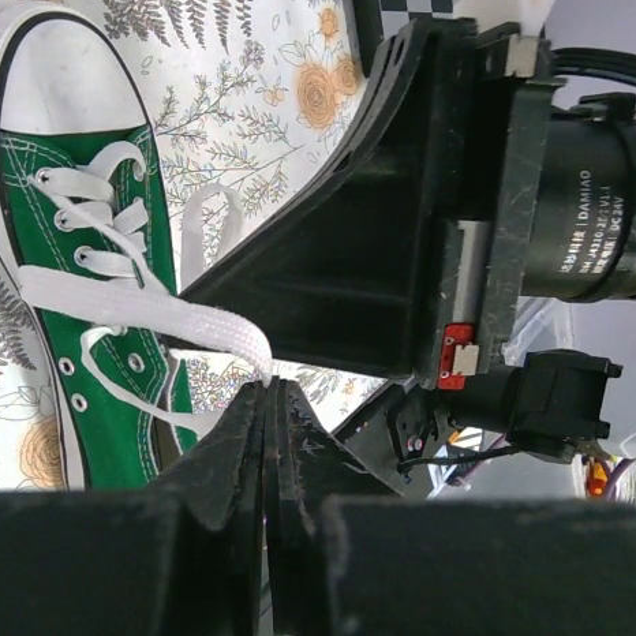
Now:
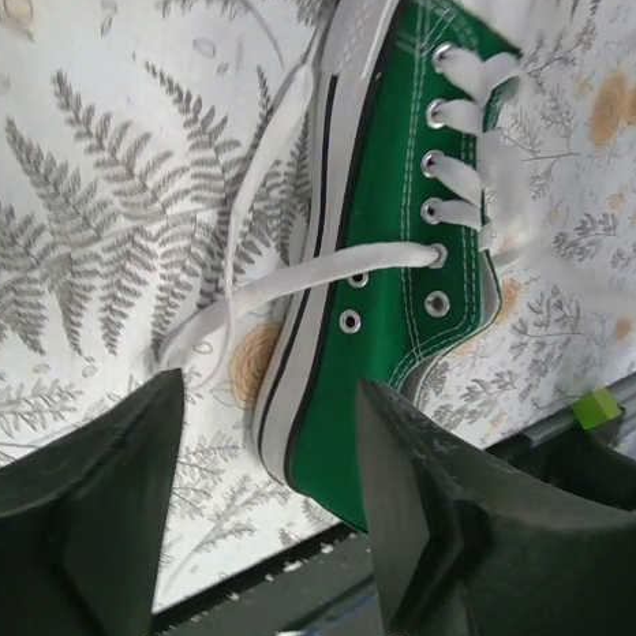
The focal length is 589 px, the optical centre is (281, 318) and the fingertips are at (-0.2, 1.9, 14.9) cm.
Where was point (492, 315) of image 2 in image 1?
[169, 359]
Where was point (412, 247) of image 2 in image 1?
[95, 330]
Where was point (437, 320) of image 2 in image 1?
[142, 374]
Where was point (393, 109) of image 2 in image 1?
[29, 233]
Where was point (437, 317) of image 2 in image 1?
[141, 372]
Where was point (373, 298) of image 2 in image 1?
[84, 378]
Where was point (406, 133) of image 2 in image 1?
[47, 245]
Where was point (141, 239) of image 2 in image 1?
out of view
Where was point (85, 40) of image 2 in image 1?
out of view
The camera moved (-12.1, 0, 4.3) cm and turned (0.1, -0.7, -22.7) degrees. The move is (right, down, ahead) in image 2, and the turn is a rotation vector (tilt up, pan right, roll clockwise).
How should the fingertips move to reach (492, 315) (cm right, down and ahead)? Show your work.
Match in image 1: (169, 359)
Lens distortion: small
With the camera's turn undone = (169, 359) rotated by (-0.1, 0.7, 22.7) degrees = (169, 315)
Shift in x = 169 - 492 = -323 px
Pixels from centre = 169 - 281 = -112 px
Depth = (focal length × move right - pixels from centre × move ahead) / shift = (589 × (-12.1) - (-112) × 4.3) / (-323) = (-7126.9 - (-481.6)) / (-323) = -6645.3 / (-323) = 20.6 cm
Right of the camera = (x - centre x) × depth / focal length = (492 - 281) × 20.6 / 589 = 7.4 cm
Down from the camera = (y - centre y) × depth / focal length = (315 - 318) × 20.6 / 589 = -0.1 cm
Offset = (right, down, depth) - fingertips = (7.4, -0.1, 20.6) - (-0.2, 1.9, 14.9) = (7.6, -2.0, 5.7) cm
Between the fingers? no
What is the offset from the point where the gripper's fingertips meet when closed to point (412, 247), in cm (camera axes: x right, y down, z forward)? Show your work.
Match in image 1: (95, 330)
Lens distortion: small
With the camera's turn undone = (95, 330) rotated by (-0.1, 0.7, 22.7) degrees = (112, 260)
Shift in x = 112 - 412 = -300 px
Pixels from centre = 112 - 281 = -169 px
Depth = (focal length × move right - pixels from centre × move ahead) / shift = (589 × (-12.1) - (-169) × 4.3) / (-300) = (-7126.9 - (-726.7)) / (-300) = -6400.2 / (-300) = 21.3 cm
Right of the camera = (x - centre x) × depth / focal length = (412 - 281) × 21.3 / 589 = 4.7 cm
Down from the camera = (y - centre y) × depth / focal length = (247 - 318) × 21.3 / 589 = -2.6 cm
Offset = (right, down, depth) - fingertips = (4.7, -2.6, 21.3) - (-0.2, 1.9, 14.9) = (4.9, -4.5, 6.4) cm
Between the fingers? no
